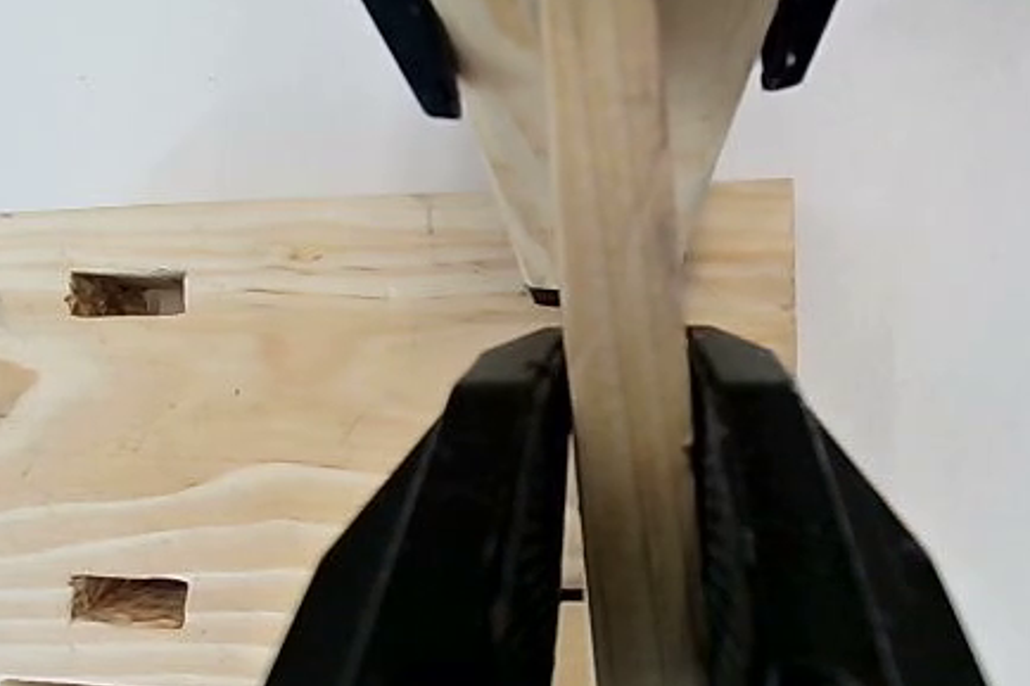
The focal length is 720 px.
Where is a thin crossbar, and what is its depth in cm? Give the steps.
Location: (615, 179)
Opposite edges: (563, 343), (683, 333)
Span in the image = sqrt((683 - 563)^2 + (343 - 333)^2) = 120 px
Actual span ≈ 1.3 cm
Depth = focal length * actual span / span in the image = 720 * 1.3 / 120 = 7.8 cm
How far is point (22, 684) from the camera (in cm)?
16.8
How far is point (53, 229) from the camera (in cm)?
17.5
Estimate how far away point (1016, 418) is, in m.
0.209
